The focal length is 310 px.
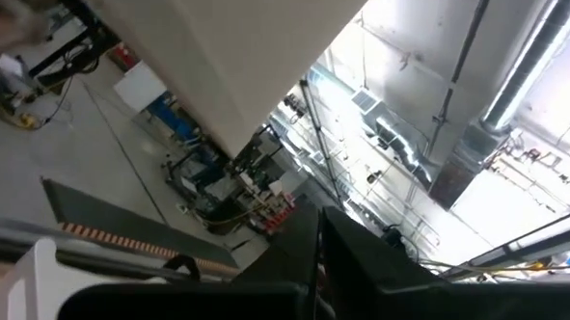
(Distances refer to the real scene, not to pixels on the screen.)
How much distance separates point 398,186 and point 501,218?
1.76 meters

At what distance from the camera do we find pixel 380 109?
4.36 meters

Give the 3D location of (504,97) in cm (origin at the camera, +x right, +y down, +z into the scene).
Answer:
(162.7, -46.0, 226.0)

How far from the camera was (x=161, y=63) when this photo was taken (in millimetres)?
92

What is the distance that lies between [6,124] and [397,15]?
11.357ft

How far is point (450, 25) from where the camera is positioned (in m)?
2.61

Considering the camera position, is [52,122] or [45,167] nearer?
[45,167]

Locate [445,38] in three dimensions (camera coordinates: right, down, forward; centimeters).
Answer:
(142.4, -108.4, 274.0)

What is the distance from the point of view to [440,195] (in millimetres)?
4118

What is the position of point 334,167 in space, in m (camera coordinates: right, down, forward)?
(0.873, 0.131, 5.531)

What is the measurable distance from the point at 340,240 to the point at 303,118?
551.4 cm

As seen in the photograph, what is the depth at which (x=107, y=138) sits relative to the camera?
3.75m

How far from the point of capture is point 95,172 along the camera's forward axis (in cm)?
285.6

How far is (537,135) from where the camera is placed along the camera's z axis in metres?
2.61

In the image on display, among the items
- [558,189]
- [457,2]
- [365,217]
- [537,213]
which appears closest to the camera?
[457,2]

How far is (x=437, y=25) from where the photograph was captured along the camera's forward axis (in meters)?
2.73

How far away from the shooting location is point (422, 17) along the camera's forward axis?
281.5 centimetres

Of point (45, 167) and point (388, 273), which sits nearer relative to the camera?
point (388, 273)

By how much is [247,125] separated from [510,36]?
9.221ft

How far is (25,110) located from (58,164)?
0.70m

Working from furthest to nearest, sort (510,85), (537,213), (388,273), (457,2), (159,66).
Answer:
(537,213) > (457,2) > (510,85) > (159,66) > (388,273)

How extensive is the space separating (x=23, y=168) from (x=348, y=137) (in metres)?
4.36

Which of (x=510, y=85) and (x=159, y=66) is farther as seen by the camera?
(x=510, y=85)
